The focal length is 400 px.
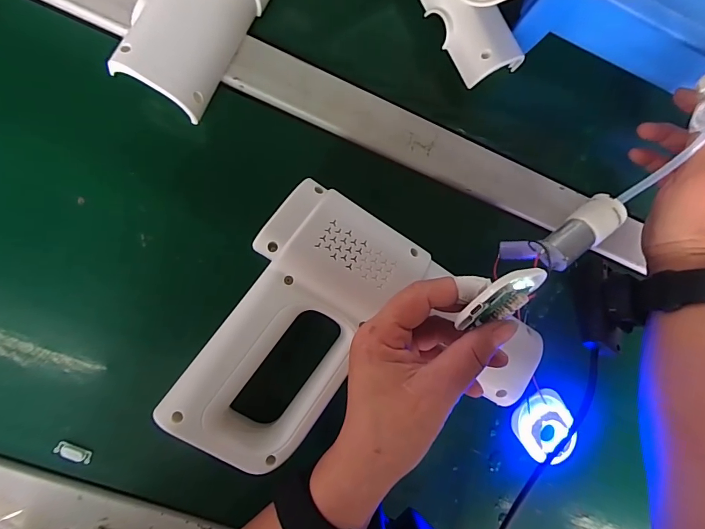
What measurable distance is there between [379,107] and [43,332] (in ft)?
1.00

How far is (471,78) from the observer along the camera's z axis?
1.052 feet

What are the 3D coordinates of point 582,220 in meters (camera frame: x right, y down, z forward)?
(0.159, -0.031, 0.275)

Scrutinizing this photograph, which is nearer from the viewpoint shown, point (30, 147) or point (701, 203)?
point (701, 203)

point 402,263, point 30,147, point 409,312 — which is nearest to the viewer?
point 409,312

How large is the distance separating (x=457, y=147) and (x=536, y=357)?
17.7cm

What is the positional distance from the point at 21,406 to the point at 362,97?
1.088 feet

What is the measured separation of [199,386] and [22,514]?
0.16 meters

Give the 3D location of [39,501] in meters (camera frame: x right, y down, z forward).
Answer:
(-0.213, 0.161, 0.270)

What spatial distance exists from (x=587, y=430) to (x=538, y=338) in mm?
110

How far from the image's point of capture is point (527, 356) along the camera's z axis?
0.927 feet

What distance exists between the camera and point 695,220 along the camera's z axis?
270 millimetres

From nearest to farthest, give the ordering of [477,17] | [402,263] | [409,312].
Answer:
[409,312] < [402,263] < [477,17]

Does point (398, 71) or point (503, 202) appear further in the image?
point (398, 71)

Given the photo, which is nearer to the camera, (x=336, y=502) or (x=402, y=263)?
(x=336, y=502)

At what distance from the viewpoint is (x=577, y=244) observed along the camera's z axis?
10.65 inches

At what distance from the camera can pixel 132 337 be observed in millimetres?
311

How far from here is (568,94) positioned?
376 millimetres

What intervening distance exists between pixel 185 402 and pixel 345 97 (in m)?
0.25

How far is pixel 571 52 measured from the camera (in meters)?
0.36

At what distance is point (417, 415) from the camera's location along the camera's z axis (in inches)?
7.99

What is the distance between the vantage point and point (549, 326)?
1.129 feet

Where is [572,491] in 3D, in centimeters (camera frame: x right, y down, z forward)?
(18.1, 18.6, 32.6)
